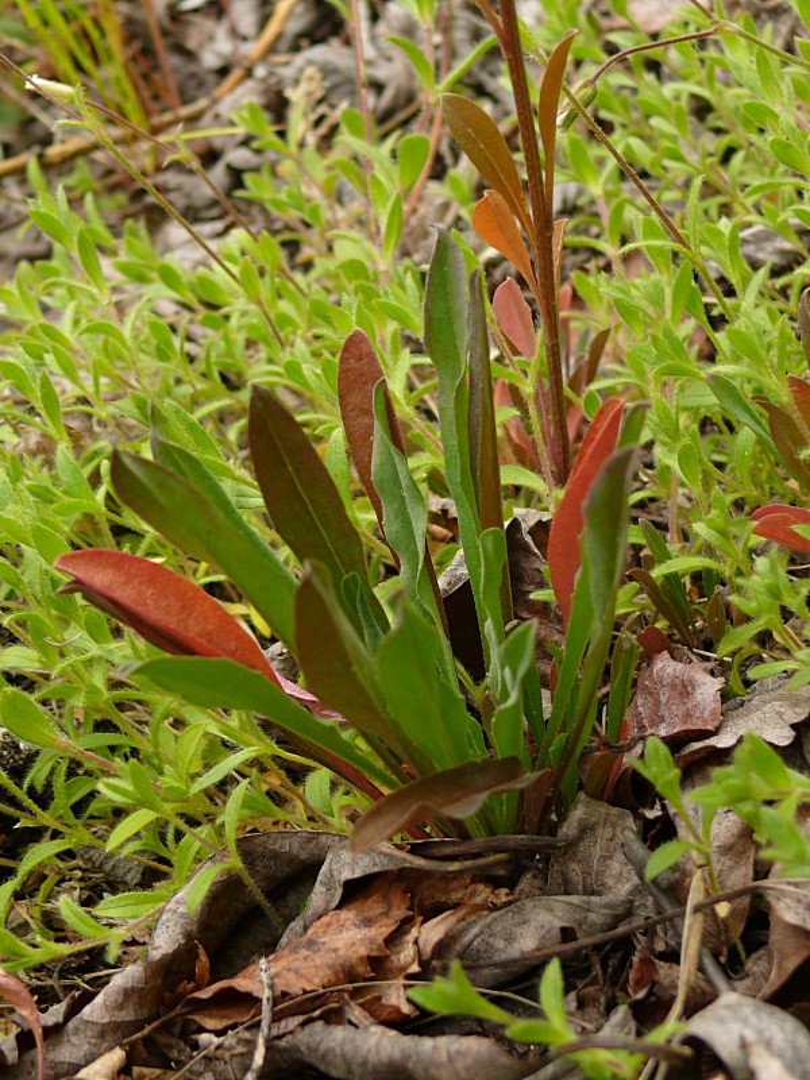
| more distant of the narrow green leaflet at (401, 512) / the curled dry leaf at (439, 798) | narrow green leaflet |
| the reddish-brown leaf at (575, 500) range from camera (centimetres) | 31 |
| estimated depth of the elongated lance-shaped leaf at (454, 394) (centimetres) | 32 |
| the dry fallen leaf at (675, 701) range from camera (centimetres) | 34 |
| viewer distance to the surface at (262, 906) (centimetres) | 34 |
